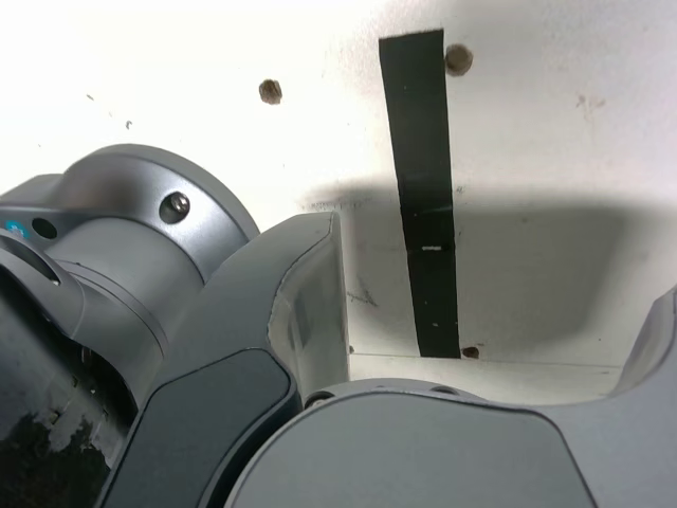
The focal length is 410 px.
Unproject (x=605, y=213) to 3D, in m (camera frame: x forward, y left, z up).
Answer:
(0.147, -0.097, 0.015)

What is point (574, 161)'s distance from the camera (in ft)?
0.455

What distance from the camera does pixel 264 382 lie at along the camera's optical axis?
0.226 feet

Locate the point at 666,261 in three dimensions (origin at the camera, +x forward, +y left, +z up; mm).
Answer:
(153, -124, -3)

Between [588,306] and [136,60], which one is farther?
[588,306]

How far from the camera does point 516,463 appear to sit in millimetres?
51

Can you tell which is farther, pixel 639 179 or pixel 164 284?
pixel 164 284

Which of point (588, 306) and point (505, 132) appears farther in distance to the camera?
point (588, 306)

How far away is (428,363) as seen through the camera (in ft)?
0.705

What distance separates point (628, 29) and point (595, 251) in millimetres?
77

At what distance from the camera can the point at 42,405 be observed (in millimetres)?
113

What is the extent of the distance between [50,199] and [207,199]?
0.070 meters

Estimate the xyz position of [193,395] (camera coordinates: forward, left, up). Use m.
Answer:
(0.069, 0.024, -0.024)

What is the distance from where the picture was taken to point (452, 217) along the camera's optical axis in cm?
16.1

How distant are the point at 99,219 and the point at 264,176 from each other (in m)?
0.070

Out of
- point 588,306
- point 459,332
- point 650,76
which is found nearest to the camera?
point 650,76

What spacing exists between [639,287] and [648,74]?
0.271ft

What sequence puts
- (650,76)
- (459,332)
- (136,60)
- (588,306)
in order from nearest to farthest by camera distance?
(650,76) → (136,60) → (588,306) → (459,332)

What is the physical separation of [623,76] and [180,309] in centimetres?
17.1

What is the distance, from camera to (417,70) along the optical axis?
0.133m

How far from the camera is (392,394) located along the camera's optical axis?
6.1 cm

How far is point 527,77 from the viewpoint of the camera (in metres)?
0.127

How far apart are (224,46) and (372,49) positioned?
51mm
